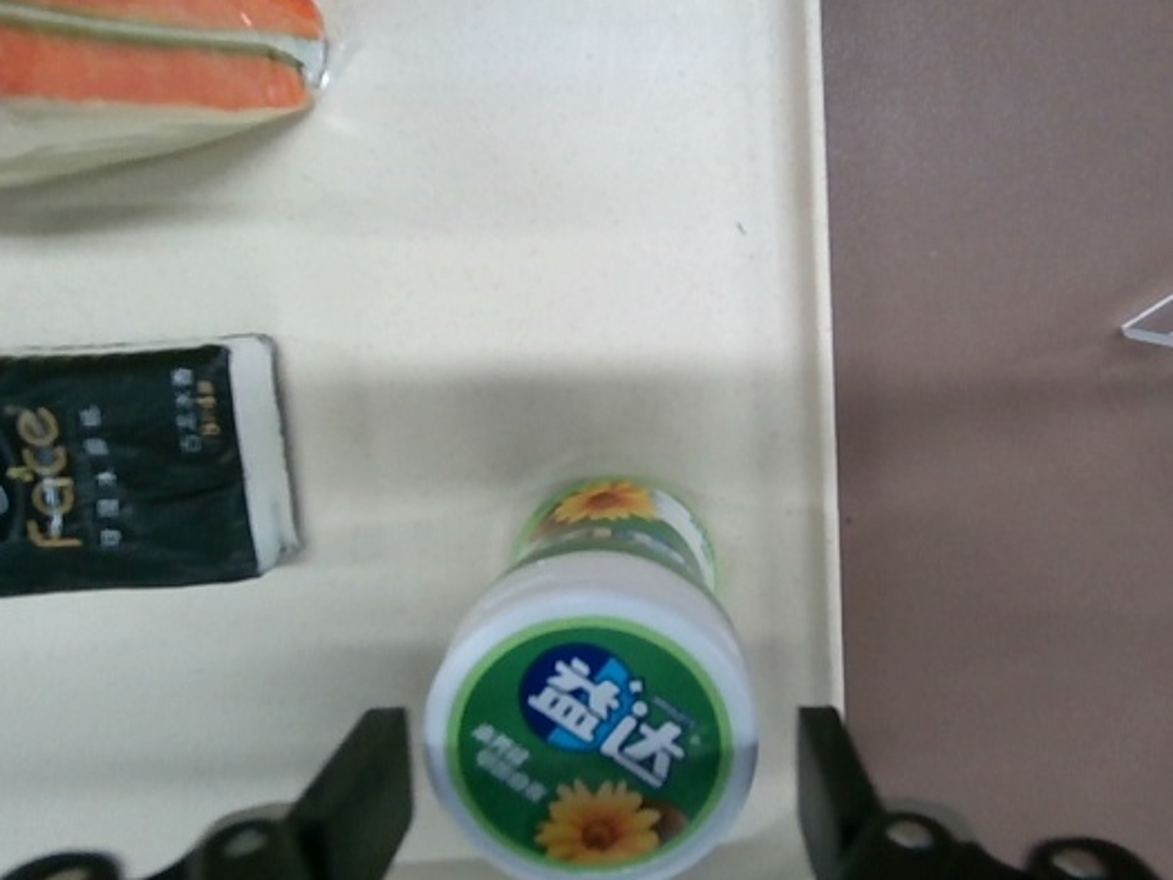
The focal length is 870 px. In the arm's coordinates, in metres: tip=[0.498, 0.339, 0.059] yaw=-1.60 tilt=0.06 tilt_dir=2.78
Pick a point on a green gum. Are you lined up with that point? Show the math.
Green gum: at (592, 731)
Spot straight below the gripper: (609, 732)
Offset right in the image ≈ 0.000 m
Offset up in the image ≈ 0.010 m
Image right, in the arm's axes = (cos(yaw), sin(yaw)) = (cos(-1.60), sin(-1.60)) = (-0.029, -1.000)
Image up, in the arm's axes = (-sin(yaw), cos(yaw)) = (1.000, -0.029)
Move = offset right * image right + offset up * image up = 0.000 * (-0.029, -1.000) + 0.010 * (1.000, -0.029) = (0.010, 0.000) m
Goal = tip + move = (0.498, 0.339) + (0.010, 0.000) = (0.508, 0.339) m
Distance to move = sqrt(0.010^2 + 0.000^2) = 0.010 m
Lined up (within 0.02 m)? 0.010 < 0.02, so yes
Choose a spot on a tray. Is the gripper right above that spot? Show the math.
Tray: at (610, 233)
Spot straight below the gripper: (609, 732)
Offset right in the image ≈ -0.003 m
Offset up in the image ≈ 0.090 m
Image right, in the arm's axes = (cos(yaw), sin(yaw)) = (cos(-1.60), sin(-1.60)) = (-0.029, -1.000)
Image up, in the arm's axes = (-sin(yaw), cos(yaw)) = (1.000, -0.029)
Move = offset right * image right + offset up * image up = -0.003 * (-0.029, -1.000) + 0.090 * (1.000, -0.029) = (0.090, 0.000) m
Goal = tip + move = (0.498, 0.339) + (0.090, 0.000) = (0.588, 0.339) m
Distance to move = sqrt(0.090^2 + 0.000^2) = 0.090 m
Lined up (within 0.02 m)? 0.090 >= 0.02, so no
